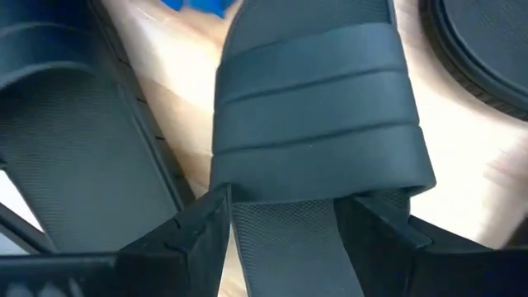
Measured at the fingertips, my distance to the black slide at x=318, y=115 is 1.3 in.
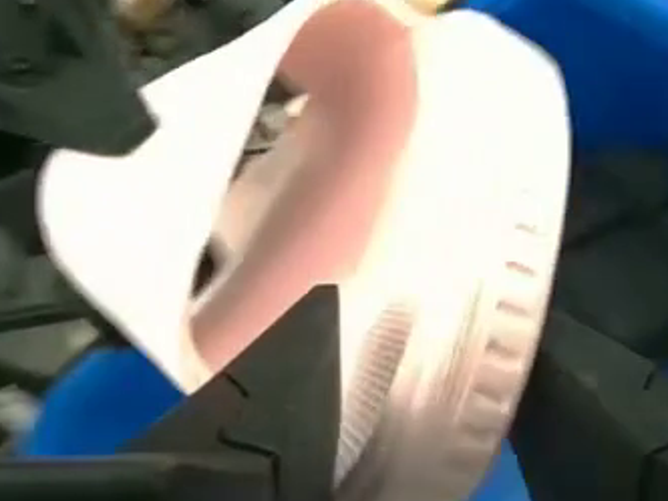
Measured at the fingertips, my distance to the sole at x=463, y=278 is 0.9 in.
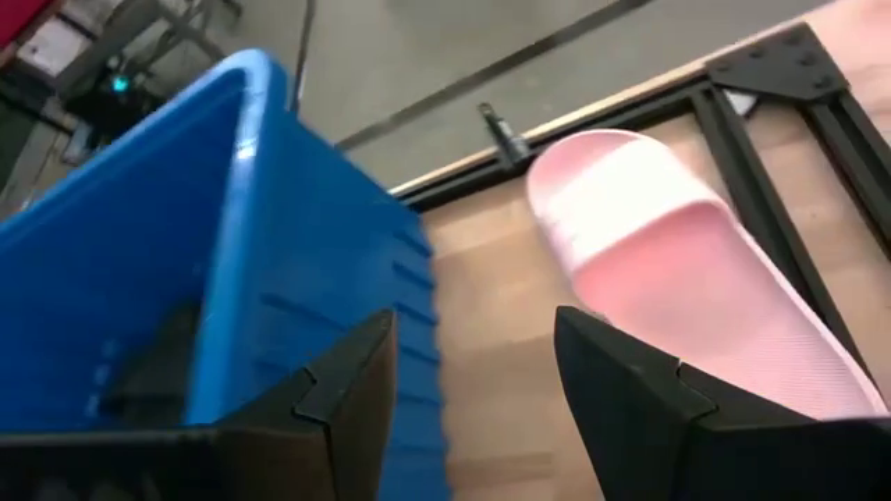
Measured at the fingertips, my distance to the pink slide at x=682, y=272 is 8.1 in.
